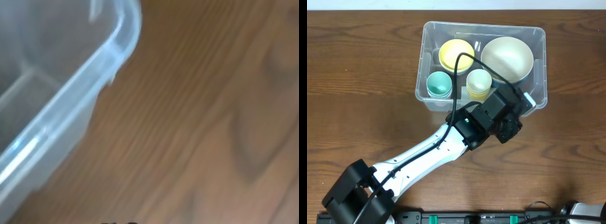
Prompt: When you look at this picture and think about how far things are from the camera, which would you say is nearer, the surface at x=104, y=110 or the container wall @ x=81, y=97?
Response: the container wall @ x=81, y=97

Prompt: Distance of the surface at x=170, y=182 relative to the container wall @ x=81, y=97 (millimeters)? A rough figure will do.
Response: 140 millimetres

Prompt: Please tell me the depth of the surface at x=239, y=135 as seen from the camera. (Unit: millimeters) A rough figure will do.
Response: 278 millimetres

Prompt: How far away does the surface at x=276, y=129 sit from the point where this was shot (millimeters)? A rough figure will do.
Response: 287 millimetres

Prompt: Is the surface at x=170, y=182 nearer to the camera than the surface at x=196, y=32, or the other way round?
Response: the surface at x=170, y=182

